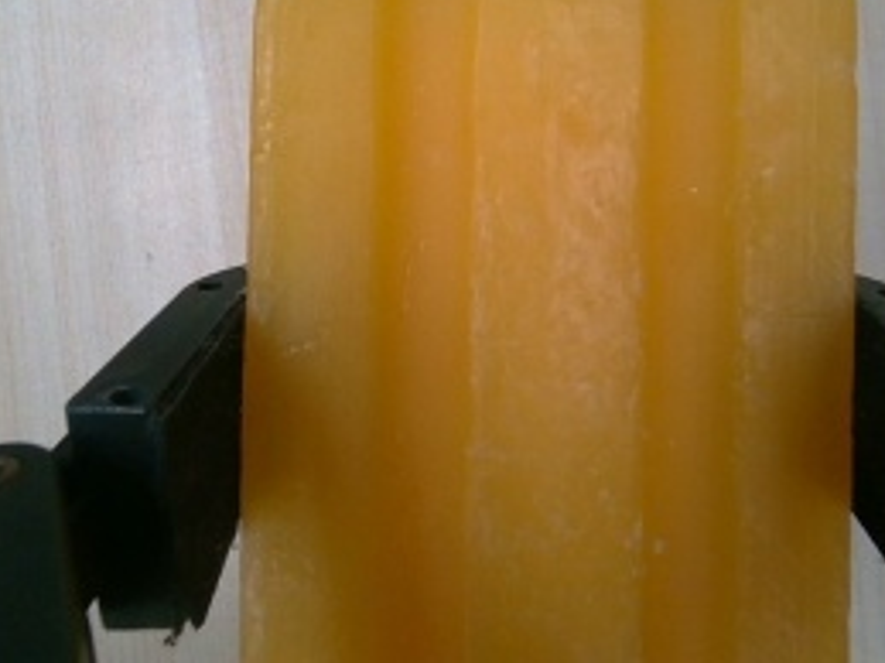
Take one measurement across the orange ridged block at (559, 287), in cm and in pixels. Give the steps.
Physical size ≈ 6.4 cm
Opposite edges: (252, 282), (853, 292)
Apparent size = √((853 − 252)² + (292 − 282)²) = 601 px
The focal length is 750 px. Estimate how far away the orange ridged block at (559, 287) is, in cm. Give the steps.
Depth = focal length × physical size / apparent size = 750 × 6.4 / 601 = 8.0 cm
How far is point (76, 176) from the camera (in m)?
0.170
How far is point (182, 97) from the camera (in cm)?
17.0
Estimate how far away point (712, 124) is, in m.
0.078
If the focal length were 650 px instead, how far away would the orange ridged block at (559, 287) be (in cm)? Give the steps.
Depth = focal length × physical size / apparent size = 650 × 6.4 / 601 = 6.9 cm
